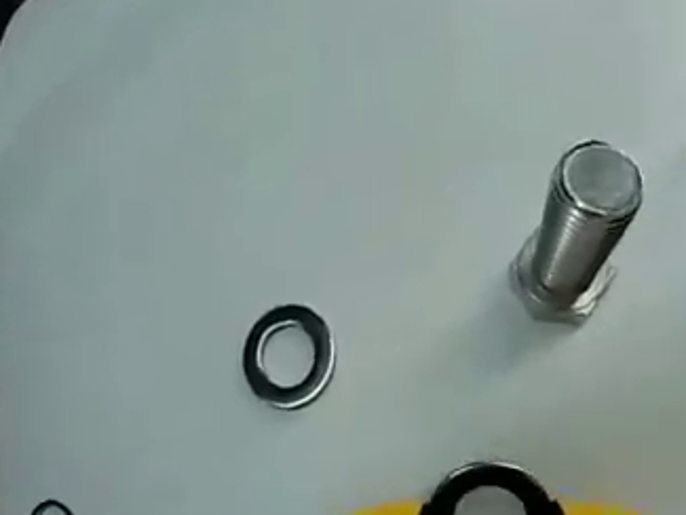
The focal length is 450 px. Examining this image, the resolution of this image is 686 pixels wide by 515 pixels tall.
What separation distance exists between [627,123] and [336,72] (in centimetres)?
13.1

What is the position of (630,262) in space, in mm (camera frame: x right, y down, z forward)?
(96, 0, 129)

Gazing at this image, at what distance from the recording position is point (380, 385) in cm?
14.2

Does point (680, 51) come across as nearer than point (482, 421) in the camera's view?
No

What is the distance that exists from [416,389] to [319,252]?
0.061 meters

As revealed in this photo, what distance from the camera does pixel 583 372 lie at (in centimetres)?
12.2

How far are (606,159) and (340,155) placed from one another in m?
0.118

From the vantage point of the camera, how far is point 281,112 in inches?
7.85

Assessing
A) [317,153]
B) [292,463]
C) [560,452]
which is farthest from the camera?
[317,153]

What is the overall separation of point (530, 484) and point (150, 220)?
0.195 m

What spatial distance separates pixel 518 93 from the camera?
0.546 feet

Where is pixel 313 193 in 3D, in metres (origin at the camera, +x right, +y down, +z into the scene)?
(-0.012, -0.025, 0.177)

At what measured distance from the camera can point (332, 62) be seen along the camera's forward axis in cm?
20.3

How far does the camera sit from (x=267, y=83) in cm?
21.1

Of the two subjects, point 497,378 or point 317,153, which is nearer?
point 497,378

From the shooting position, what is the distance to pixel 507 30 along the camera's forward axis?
0.182 m

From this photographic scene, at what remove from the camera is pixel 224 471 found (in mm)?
150

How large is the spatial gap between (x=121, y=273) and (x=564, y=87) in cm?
21.6

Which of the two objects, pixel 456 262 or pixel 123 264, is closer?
pixel 456 262

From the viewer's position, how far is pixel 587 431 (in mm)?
115

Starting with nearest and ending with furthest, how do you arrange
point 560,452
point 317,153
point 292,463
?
point 560,452
point 292,463
point 317,153

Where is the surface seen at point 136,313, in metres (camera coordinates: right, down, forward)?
(-0.097, 0.022, 0.188)

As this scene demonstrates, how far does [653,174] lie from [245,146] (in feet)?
0.566
